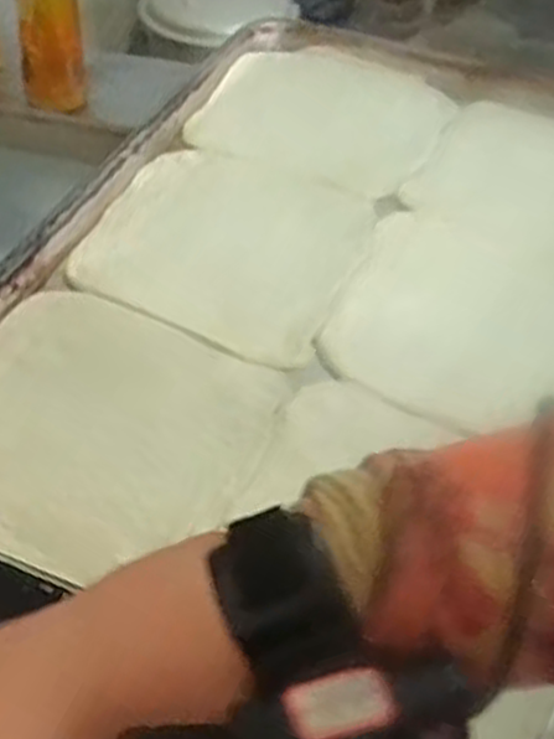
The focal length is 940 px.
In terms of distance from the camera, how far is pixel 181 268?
2.101 ft

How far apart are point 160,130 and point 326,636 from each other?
1.787ft

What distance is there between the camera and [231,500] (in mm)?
507

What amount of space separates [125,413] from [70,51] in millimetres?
649

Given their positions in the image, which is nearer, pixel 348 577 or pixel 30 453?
pixel 348 577

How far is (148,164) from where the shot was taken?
28.35 inches

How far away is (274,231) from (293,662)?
44.0 cm

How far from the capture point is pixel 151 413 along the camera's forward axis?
0.555 metres

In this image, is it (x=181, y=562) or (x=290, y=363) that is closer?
(x=181, y=562)

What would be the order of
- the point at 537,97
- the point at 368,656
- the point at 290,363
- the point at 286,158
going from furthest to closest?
the point at 537,97 → the point at 286,158 → the point at 290,363 → the point at 368,656

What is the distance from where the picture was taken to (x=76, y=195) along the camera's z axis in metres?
0.662

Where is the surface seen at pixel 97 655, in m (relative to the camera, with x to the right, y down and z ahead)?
(-0.055, 0.088, 0.281)

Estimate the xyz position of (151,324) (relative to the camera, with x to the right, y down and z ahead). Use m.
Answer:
(-0.080, -0.028, 0.601)

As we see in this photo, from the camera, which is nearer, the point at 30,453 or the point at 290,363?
the point at 30,453

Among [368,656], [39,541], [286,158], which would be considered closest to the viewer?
[368,656]

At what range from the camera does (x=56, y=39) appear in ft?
3.455

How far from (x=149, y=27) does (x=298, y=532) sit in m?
1.630

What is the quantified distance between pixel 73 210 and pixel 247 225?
122 millimetres

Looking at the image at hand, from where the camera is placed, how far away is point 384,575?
282 mm

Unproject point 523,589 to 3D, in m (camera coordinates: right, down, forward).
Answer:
(0.075, 0.067, 0.283)

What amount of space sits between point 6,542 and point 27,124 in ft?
1.439

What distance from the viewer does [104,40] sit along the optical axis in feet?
6.653

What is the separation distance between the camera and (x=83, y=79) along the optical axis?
1092mm
